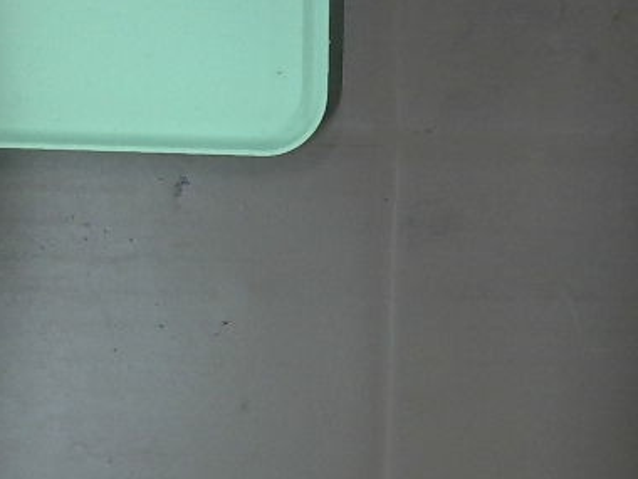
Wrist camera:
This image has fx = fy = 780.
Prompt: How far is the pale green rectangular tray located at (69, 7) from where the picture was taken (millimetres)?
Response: 433

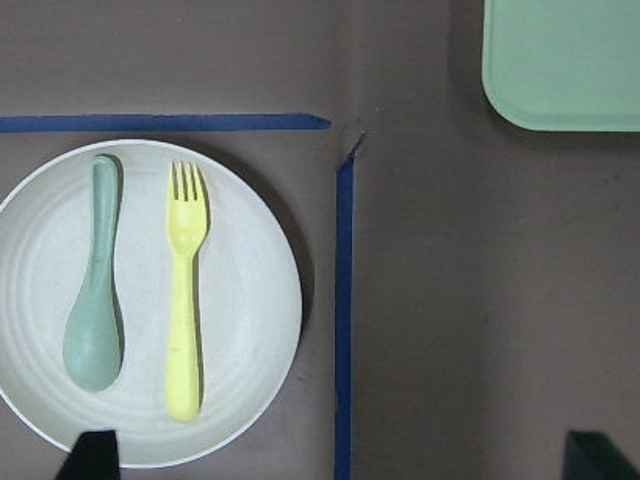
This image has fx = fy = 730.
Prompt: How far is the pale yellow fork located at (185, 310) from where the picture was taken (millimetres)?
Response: 452

